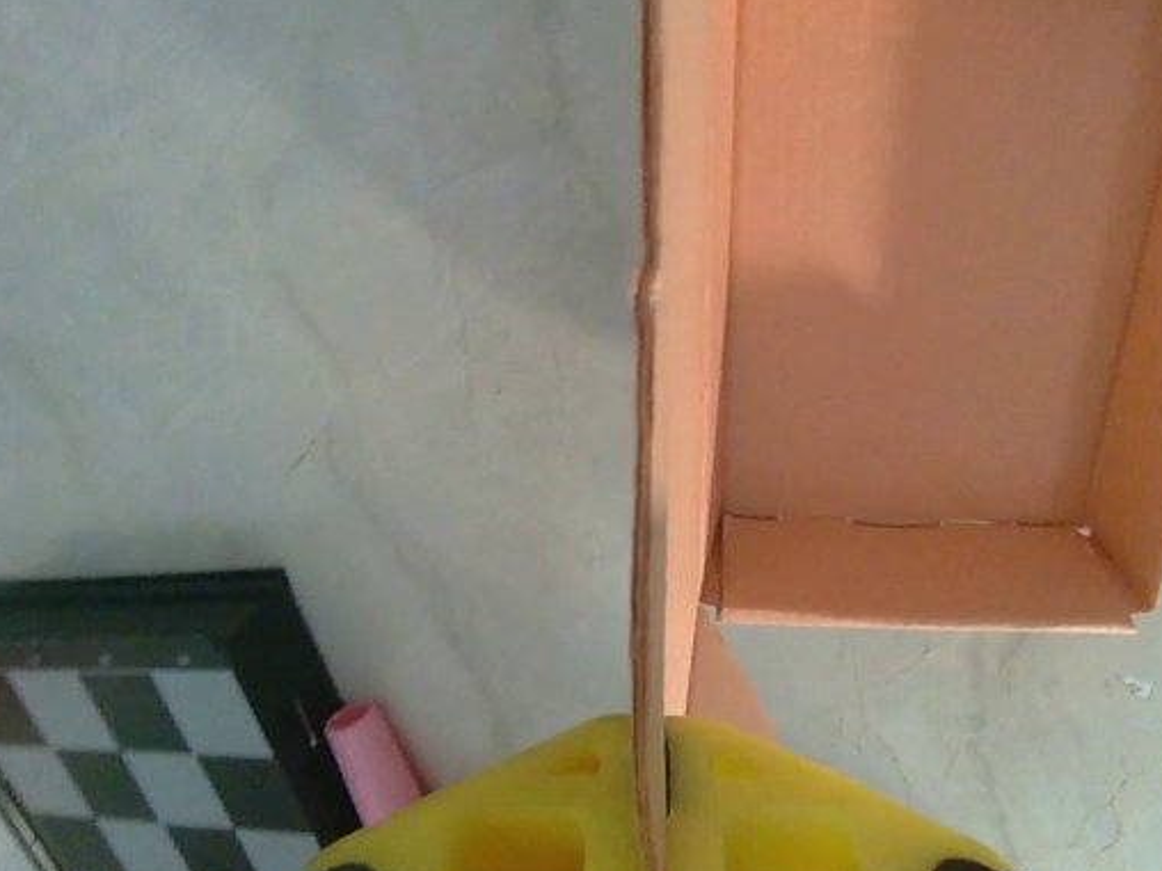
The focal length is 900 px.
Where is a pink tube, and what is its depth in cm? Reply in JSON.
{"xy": [380, 780], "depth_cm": 35.6}
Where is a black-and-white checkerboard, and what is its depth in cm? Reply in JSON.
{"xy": [147, 778], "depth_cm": 36.5}
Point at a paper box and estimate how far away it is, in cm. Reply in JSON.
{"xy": [964, 138], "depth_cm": 20.7}
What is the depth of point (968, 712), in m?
0.287
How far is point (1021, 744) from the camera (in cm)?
28.7
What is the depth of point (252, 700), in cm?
32.6
